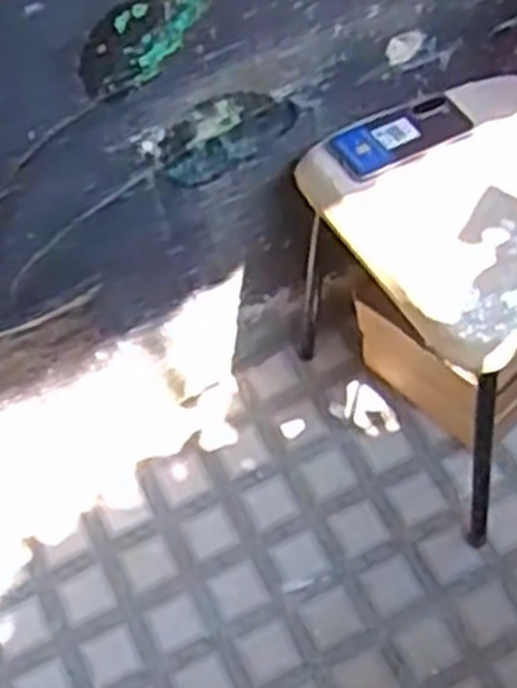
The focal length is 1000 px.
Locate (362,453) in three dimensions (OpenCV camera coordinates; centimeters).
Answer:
(16.3, 17.2, 156.0)

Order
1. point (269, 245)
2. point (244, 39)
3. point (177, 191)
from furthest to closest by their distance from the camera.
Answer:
point (269, 245)
point (177, 191)
point (244, 39)

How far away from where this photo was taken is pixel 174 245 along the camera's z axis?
1.361 metres

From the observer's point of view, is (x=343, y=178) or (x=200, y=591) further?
(x=200, y=591)

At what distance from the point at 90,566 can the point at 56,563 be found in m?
0.053

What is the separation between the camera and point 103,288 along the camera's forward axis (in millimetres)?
1349

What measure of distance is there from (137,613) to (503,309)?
731 millimetres

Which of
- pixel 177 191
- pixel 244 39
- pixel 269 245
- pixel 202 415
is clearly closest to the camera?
pixel 244 39

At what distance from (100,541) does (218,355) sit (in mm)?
338

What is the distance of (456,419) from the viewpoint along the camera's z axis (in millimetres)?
1548

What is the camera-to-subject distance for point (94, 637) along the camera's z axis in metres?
1.460

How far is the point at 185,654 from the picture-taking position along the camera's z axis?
1.428 m

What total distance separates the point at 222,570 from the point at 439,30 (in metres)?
0.818

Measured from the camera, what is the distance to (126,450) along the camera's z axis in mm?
1608

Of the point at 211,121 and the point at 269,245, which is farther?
the point at 269,245

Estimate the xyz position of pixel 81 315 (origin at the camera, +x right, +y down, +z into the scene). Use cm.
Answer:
(-23.8, -3.8, 137.3)

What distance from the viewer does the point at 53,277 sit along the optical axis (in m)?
1.287

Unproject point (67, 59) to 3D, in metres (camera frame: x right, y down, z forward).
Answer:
(-0.194, -0.291, 1.042)

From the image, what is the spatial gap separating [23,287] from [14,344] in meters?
0.112

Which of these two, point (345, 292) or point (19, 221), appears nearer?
point (19, 221)

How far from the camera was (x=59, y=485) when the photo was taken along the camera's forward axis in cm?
159.2

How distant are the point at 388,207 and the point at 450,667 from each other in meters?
0.654

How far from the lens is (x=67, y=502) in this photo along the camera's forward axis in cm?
161.5
